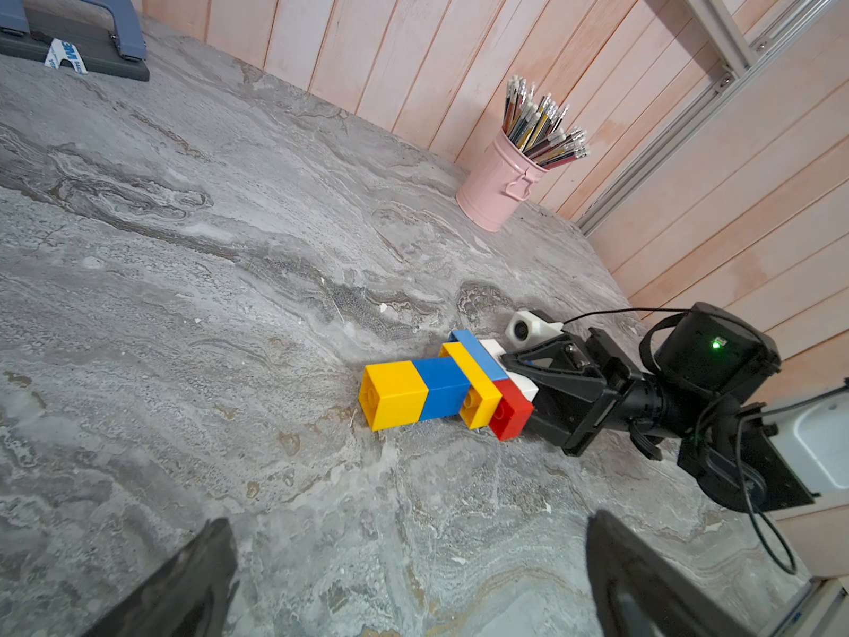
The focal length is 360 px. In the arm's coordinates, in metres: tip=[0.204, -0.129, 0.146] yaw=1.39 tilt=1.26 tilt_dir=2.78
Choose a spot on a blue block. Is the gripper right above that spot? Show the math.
Blue block: pixel (441, 385)
Where the gripper would land: (283, 599)
Error right in the picture ≈ 0.070 m
Error up in the picture ≈ 0.113 m
Picture right, in the arm's axes = (cos(yaw), sin(yaw)) = (cos(1.39), sin(1.39)) = (0.180, 0.984)
Picture up, in the arm's axes = (-sin(yaw), cos(yaw)) = (-0.984, 0.180)
Move = error right × picture right + error up × picture up = 0.070 × (0.180, 0.984) + 0.113 × (-0.984, 0.180) = (-0.099, 0.089) m
Goal = tip + move = (0.204, -0.129) + (-0.099, 0.089) = (0.105, -0.040) m
Length of the move = √((-0.099)² + 0.089²) = 0.133 m
Lined up (within 0.02 m)? 0.133 ≥ 0.02, so no
